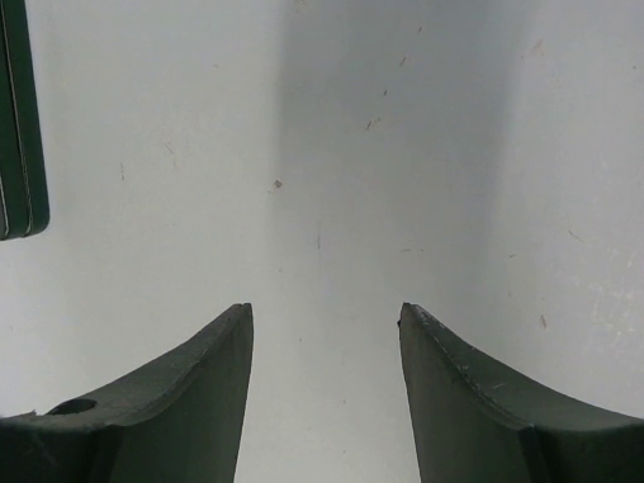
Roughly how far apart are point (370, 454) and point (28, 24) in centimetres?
32.1

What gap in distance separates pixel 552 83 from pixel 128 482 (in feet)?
0.657

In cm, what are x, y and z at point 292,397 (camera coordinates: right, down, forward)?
(-1.7, 9.1, 28.6)

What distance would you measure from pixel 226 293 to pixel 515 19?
0.199m

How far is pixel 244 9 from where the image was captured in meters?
0.241

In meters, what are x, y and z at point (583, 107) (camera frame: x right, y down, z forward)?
(0.102, -0.053, 0.193)

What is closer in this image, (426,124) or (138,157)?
(426,124)

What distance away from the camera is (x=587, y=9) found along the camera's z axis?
0.185 m

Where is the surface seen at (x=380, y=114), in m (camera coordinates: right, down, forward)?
(0.027, -0.057, 0.226)

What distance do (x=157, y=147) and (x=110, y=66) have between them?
2.07 inches

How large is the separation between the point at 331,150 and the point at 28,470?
208 millimetres

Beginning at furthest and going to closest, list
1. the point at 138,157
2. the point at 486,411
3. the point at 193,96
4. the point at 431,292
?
1. the point at 138,157
2. the point at 193,96
3. the point at 431,292
4. the point at 486,411

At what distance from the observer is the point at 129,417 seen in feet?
0.224

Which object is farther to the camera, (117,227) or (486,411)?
(117,227)

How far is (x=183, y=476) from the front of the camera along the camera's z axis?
0.265 feet

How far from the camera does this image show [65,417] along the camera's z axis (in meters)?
0.068

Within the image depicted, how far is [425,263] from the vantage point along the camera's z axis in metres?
0.234

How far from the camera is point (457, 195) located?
0.221 meters

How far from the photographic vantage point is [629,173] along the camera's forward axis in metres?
0.191

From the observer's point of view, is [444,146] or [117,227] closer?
[444,146]

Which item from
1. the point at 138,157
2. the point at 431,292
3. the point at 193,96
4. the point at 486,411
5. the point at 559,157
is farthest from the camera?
the point at 138,157

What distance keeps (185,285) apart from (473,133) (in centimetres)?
18.5

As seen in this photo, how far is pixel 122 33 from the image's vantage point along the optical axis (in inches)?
10.76
